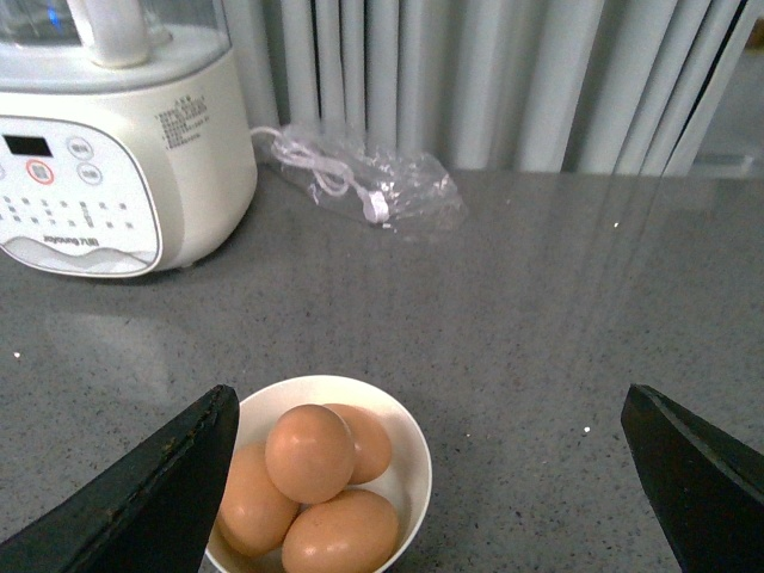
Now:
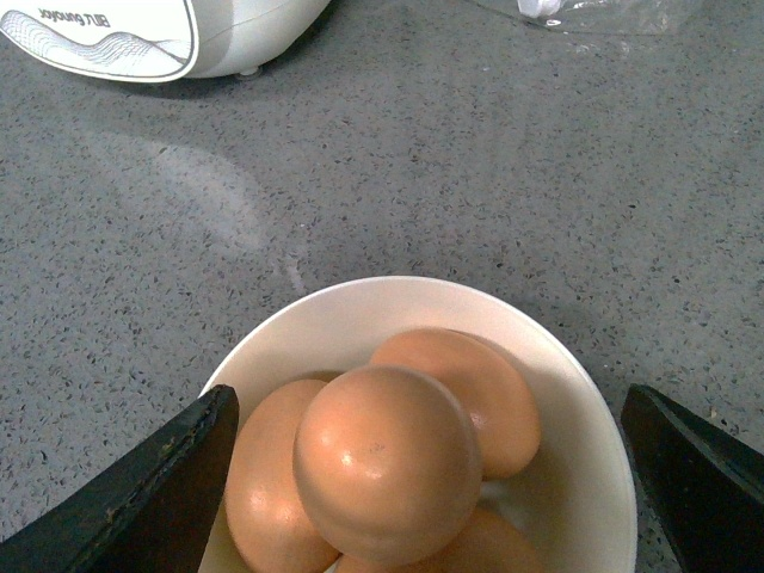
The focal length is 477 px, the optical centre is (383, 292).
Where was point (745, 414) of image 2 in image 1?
[503, 433]
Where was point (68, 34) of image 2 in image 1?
[63, 250]
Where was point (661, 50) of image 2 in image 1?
[451, 239]
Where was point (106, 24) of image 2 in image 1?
[96, 244]
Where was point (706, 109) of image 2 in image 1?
[477, 272]
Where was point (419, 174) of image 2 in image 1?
[312, 323]
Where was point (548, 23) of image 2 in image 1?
[384, 226]
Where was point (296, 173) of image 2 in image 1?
[229, 329]
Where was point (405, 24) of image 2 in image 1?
[293, 228]
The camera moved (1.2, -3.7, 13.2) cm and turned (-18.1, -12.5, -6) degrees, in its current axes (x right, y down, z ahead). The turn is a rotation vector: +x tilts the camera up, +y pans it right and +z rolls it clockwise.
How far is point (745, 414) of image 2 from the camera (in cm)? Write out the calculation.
In image 1: (503, 433)
Lens distortion: small
Without the rotation = (503, 433) rotated by (18.1, 12.5, 6) degrees = (605, 300)
Parallax in x = 605 − 745 = -140 px
Pixels from centre = 605 − 383 = 222 px
Depth = (focal length × move right − pixels from centre × move ahead) / parallax = (477 × 1.2 − 222 × 13.2) / (-140) = (572.4 − 2930.4) / (-140) = -2358 / (-140) = 16.8 cm
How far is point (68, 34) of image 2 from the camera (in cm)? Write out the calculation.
In image 1: (63, 250)
Lens distortion: small
Without the rotation = (63, 250) rotated by (18.1, 12.5, 6) degrees = (190, 74)
Parallax in x = 190 − 68 = 122 px
Pixels from centre = 190 − 383 = -193 px
Depth = (focal length × move right − pixels from centre × move ahead) / parallax = (477 × 1.2 − (-193) × 13.2) / 122 = (572.4 − (-2547.6)) / 122 = 3120 / 122 = 25.6 cm
